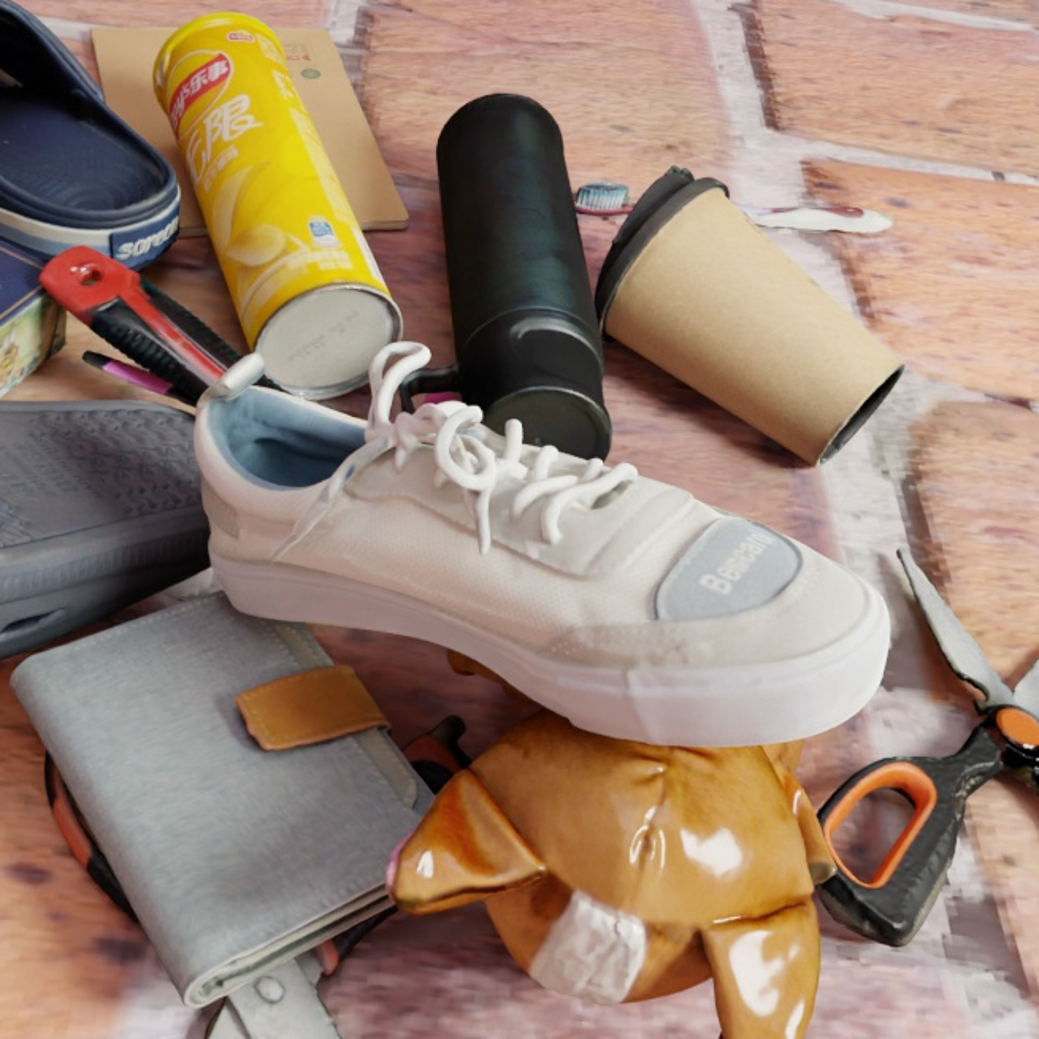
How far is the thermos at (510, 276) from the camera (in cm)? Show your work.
Edges: (538, 103), (498, 432)
Physical size across the line of sight ~ 15.6 cm
Size in pixels = sqrt((538 - 498)**2 + (432 - 103)**2) = 331 px
Focal length ~ 1460 px
Distance = focal length * physical size / size in pixels = 1460 * 15.6 / 331 = 68.8 cm
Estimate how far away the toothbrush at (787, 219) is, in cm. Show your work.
Edges: (576, 197), (892, 221)
Physical size across the line of sight ~ 17.7 cm
Size in pixels = sqrt((892 - 576)**2 + (221 - 197)**2) = 317 px
Distance = focal length * physical size / size in pixels = 1460 * 17.7 / 317 = 81.5 cm
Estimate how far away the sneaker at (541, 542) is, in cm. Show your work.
Edges: (195, 428), (887, 665)
Physical size across the line of sight ~ 22.3 cm
Size in pixels = sqrt((887 - 195)**2 + (665 - 428)**2) = 731 px
Distance = focal length * physical size / size in pixels = 1460 * 22.3 / 731 = 44.5 cm
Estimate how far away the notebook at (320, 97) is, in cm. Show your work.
Edges: (91, 31), (406, 225)
Physical size across the line of sight ~ 20.8 cm
Size in pixels = sqrt((406 - 91)**2 + (225 - 31)**2) = 370 px
Distance = focal length * physical size / size in pixels = 1460 * 20.8 / 370 = 82.1 cm
